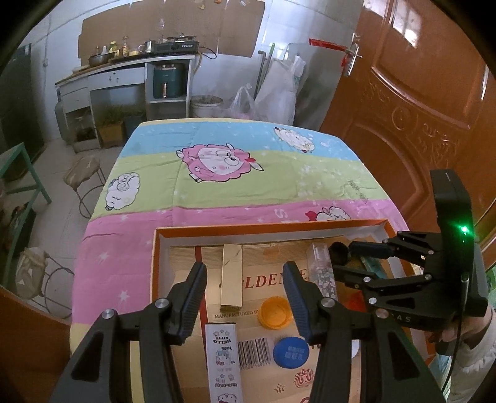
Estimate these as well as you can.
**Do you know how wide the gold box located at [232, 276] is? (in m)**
0.018 m

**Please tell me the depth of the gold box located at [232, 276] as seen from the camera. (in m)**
0.155 m

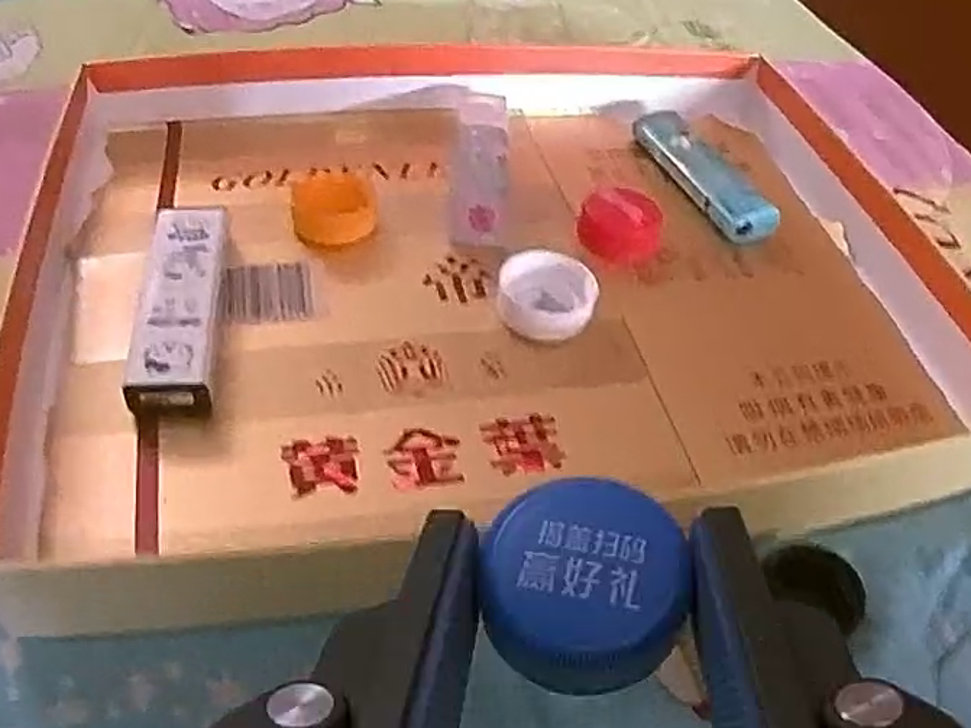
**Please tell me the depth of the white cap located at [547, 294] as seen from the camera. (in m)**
0.282 m

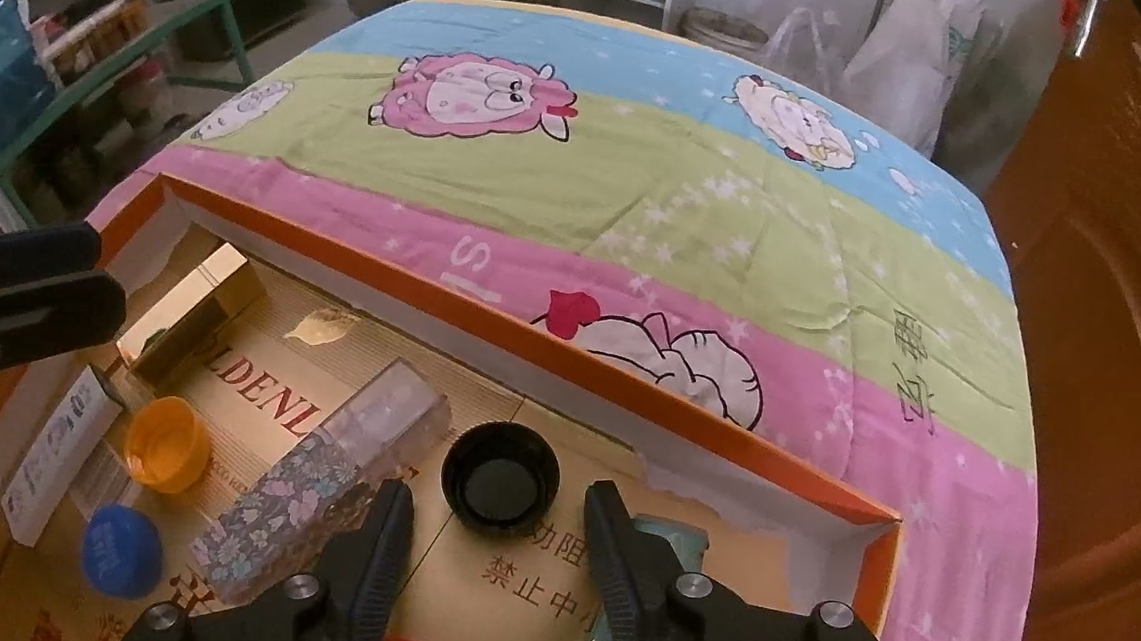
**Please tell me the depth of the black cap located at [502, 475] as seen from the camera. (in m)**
0.125 m

